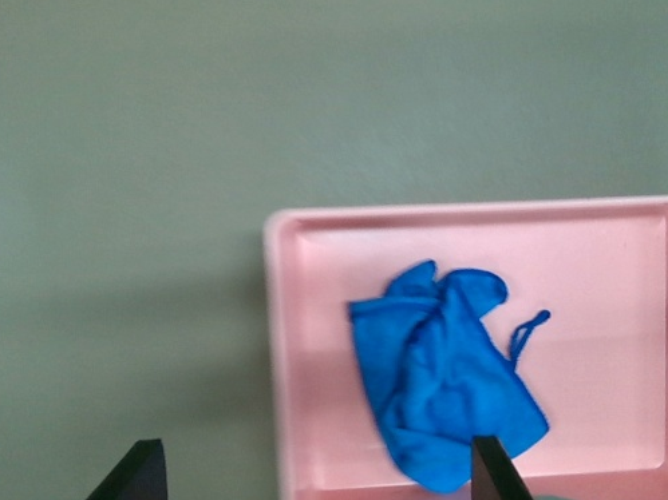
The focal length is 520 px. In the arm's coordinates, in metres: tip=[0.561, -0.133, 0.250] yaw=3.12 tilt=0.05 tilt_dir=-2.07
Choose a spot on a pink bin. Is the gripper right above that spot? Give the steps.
Pink bin: pixel (648, 369)
Spot straight below the gripper: (329, 308)
Gap right in the picture ≈ 0.261 m
Gap up in the picture ≈ -0.053 m
Picture right, in the arm's axes = (cos(yaw), sin(yaw)) = (cos(3.12), sin(3.12)) = (-1.000, 0.022)
Picture up, in the arm's axes = (-sin(yaw), cos(yaw)) = (-0.022, -1.000)
Move = gap right × picture right + gap up × picture up = 0.261 × (-1.000, 0.022) + (-0.053) × (-0.022, -1.000) = (-0.260, 0.059) m
New position = tip + move = (0.561, -0.133) + (-0.260, 0.059) = (0.301, -0.074) m
Distance to move = √((-0.260)² + 0.059²) = 0.267 m
Lined up (within 0.02 m)? 0.267 ≥ 0.02, so no
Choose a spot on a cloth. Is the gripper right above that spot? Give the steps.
Cloth: pixel (443, 388)
Spot straight below the gripper: (329, 308)
Gap right in the picture ≈ 0.086 m
Gap up in the picture ≈ -0.057 m
Picture right, in the arm's axes = (cos(yaw), sin(yaw)) = (cos(3.12), sin(3.12)) = (-1.000, 0.022)
Picture up, in the arm's axes = (-sin(yaw), cos(yaw)) = (-0.022, -1.000)
Move = gap right × picture right + gap up × picture up = 0.086 × (-1.000, 0.022) + (-0.057) × (-0.022, -1.000) = (-0.085, 0.059) m
New position = tip + move = (0.561, -0.133) + (-0.085, 0.059) = (0.476, -0.074) m
Distance to move = √((-0.085)² + 0.059²) = 0.103 m
Lined up (within 0.02 m)? 0.103 ≥ 0.02, so no
